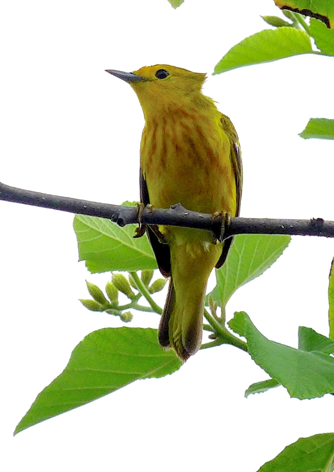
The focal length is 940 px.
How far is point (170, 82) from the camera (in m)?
0.548
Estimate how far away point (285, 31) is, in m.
0.386
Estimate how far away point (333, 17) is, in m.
0.308
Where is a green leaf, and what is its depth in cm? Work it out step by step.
Pixel: (102, 371)
Edges: (14, 432), (157, 341)
Size in pixels = sqrt((157 - 14)^2 + (432 - 341)^2) = 169 px
Actual size ≈ 6.7 cm
Distance from the camera = focal length * actual size / size in pixels = 940 * 6.7 / 169 = 37.3 cm
